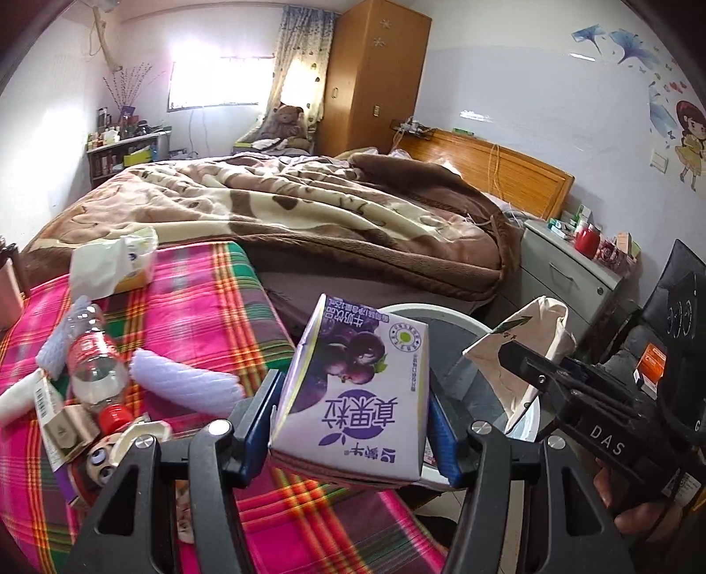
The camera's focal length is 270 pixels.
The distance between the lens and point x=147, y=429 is 11.1 centimetres.
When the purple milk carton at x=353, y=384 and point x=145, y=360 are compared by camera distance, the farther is point x=145, y=360.
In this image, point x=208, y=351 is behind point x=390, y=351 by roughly 14.1 centimetres.
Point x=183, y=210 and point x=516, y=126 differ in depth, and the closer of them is point x=183, y=210.
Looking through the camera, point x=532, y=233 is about 75.2 centimetres away.
